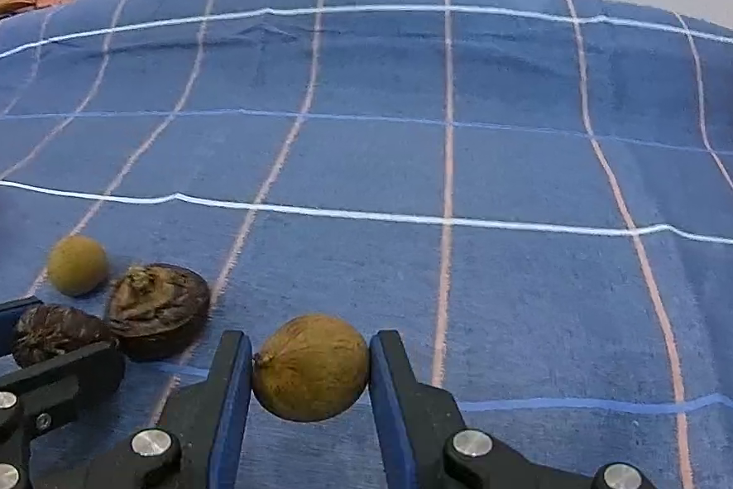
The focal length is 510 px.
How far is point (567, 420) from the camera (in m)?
0.136
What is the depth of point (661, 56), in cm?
26.4
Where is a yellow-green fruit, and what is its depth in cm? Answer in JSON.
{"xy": [310, 370], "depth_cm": 11.1}
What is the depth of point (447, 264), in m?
0.201
